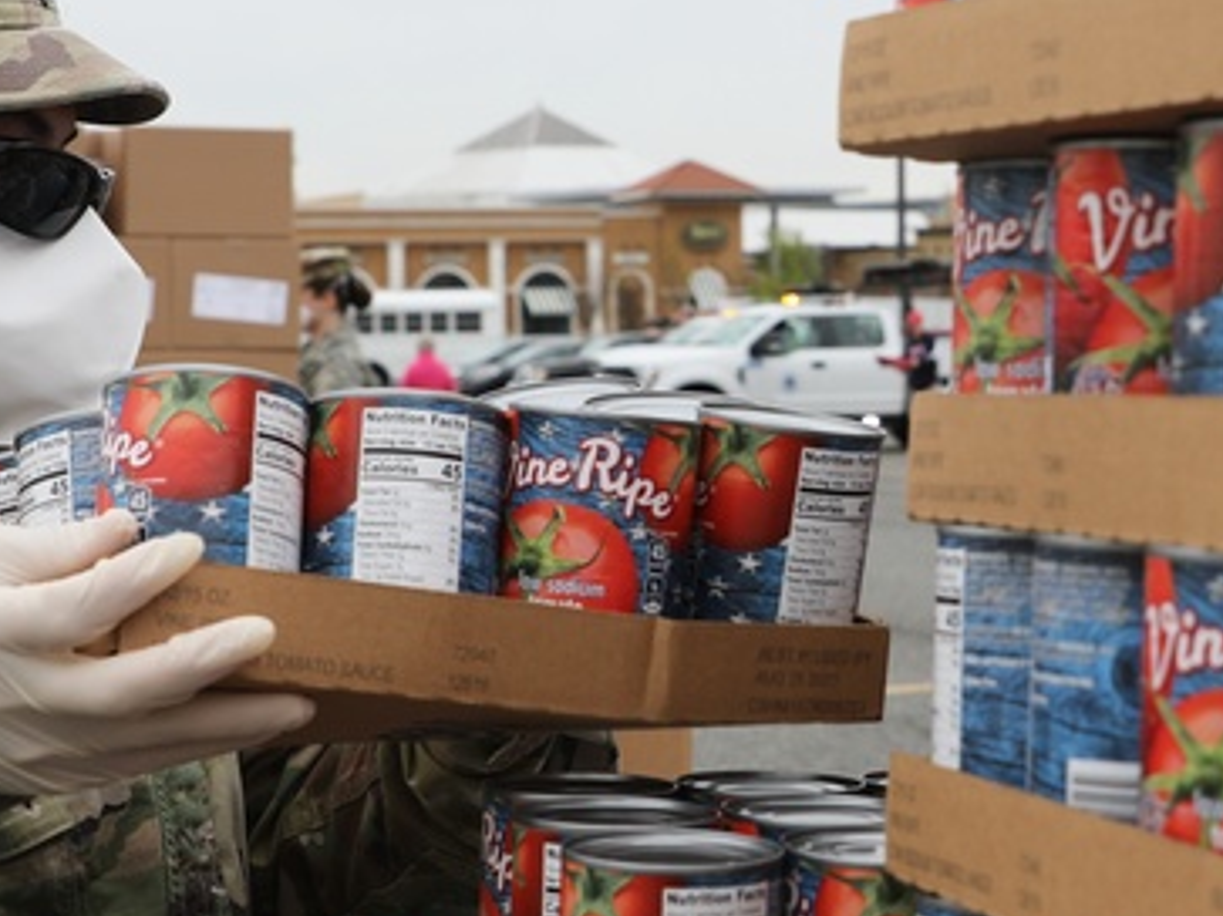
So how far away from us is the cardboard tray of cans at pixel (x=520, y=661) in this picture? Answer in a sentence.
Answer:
Relative to the camera, the cardboard tray of cans at pixel (x=520, y=661) sits at a depth of 1.342 meters.
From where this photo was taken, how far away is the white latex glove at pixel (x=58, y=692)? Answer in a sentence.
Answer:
In this image, the depth of the white latex glove at pixel (x=58, y=692) is roughly 1.285 meters.
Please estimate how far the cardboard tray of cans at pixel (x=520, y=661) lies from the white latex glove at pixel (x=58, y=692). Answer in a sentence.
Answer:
Measured point to point, the cardboard tray of cans at pixel (x=520, y=661) and the white latex glove at pixel (x=58, y=692) are 0.174 meters apart.
